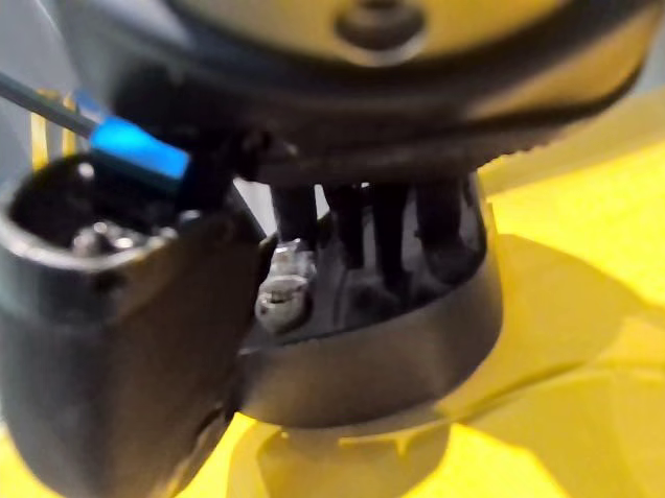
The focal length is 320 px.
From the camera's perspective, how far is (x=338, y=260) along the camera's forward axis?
0.11 metres

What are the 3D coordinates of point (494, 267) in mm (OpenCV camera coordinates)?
(48, 6, 94)

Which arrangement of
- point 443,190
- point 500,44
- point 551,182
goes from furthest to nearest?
1. point 551,182
2. point 443,190
3. point 500,44

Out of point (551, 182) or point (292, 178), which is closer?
point (292, 178)

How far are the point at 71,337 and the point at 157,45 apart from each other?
44 mm

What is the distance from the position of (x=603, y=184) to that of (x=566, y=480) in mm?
136

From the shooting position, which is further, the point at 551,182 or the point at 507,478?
the point at 551,182

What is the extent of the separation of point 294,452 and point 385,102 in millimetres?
125

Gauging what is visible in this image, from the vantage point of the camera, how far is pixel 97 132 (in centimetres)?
6.8

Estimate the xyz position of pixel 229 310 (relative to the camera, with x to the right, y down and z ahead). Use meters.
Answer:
(-0.020, 0.012, 0.063)

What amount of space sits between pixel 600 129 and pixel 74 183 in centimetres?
26.3

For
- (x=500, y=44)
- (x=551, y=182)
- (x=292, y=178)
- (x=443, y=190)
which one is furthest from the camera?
(x=551, y=182)

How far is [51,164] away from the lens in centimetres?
6.8

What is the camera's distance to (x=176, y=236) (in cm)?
4.9

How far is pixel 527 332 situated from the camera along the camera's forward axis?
0.359 ft

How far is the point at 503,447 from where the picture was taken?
0.10 metres

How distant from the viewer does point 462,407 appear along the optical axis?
0.11 m

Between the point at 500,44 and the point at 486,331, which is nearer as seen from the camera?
the point at 500,44

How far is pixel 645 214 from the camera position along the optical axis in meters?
0.13

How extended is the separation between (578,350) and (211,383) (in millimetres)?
110

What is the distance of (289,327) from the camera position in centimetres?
8.6

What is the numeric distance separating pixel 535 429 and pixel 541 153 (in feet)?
0.55

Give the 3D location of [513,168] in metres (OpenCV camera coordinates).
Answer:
(0.118, -0.052, 0.204)
